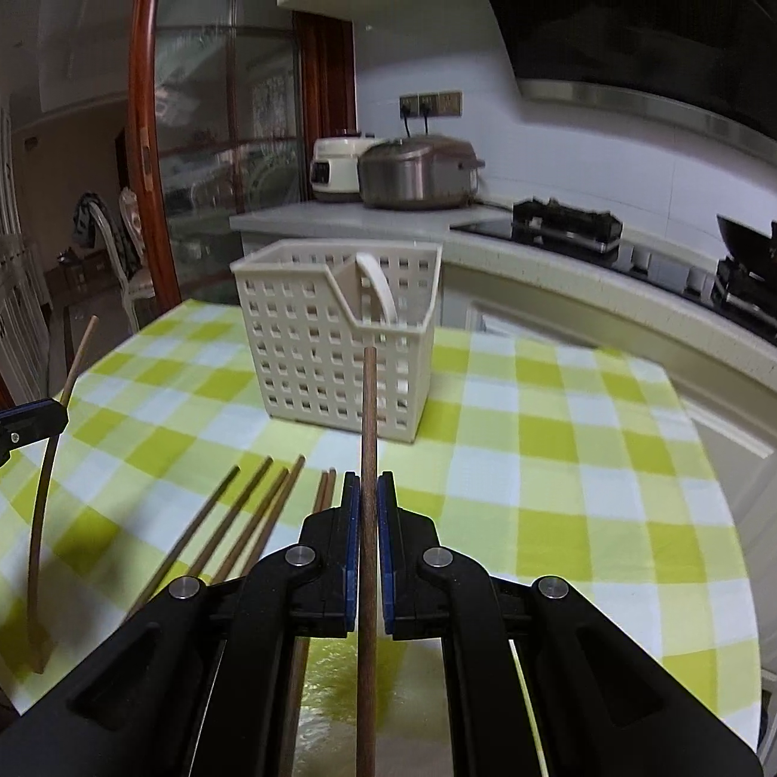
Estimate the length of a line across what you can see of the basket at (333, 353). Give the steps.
True size: about 16.6 cm
Opposite edges: (329, 427), (337, 240)
Size in the image = sqrt((337 - 329)^2 + (427 - 240)^2) = 187 px
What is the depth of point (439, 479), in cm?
27.8
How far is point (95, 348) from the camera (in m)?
2.247
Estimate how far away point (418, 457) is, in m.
0.297
